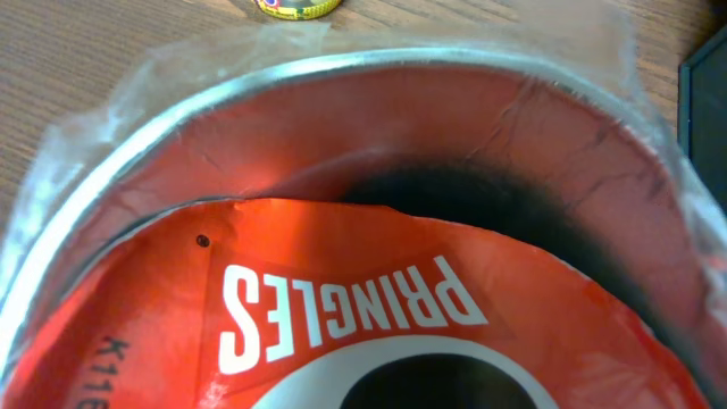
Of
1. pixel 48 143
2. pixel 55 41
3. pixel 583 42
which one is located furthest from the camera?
pixel 583 42

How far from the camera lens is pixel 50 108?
15.3 centimetres

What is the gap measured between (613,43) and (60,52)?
0.269m

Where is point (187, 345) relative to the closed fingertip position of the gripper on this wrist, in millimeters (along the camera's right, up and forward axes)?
(-28, 11, -36)

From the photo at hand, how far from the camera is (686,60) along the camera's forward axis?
0.187 m

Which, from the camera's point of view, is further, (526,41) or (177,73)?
(526,41)

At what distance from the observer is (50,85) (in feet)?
0.518

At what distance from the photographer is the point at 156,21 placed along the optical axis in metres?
0.177

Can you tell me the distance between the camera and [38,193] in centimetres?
13.6

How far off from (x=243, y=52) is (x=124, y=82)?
0.053m

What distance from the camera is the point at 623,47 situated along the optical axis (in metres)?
0.190

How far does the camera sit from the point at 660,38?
19.4 centimetres

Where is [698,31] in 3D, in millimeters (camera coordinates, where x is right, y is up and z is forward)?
(178, 93, 197)

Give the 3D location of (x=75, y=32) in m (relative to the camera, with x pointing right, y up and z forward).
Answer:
(-0.136, 0.081, 0.170)

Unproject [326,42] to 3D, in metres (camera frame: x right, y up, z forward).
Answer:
(-0.019, 0.078, 0.176)

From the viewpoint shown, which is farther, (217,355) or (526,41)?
(526,41)

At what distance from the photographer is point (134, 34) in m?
0.172

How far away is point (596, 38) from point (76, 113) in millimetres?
250

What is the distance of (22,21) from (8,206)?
3.84 inches

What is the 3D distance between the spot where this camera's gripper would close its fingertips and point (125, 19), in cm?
18.6

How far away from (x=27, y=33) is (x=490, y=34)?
0.721 feet

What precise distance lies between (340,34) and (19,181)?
0.480 feet

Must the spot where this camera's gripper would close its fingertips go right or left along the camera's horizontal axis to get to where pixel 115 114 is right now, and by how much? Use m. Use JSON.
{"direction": "left", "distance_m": 0.105}

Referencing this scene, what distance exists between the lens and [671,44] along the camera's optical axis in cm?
19.2

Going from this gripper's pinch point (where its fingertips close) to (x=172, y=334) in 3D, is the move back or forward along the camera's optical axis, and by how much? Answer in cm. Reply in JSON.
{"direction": "back", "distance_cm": 3.6}

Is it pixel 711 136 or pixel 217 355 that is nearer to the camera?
pixel 217 355

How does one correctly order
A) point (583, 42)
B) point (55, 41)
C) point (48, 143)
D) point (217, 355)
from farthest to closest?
point (583, 42)
point (55, 41)
point (48, 143)
point (217, 355)
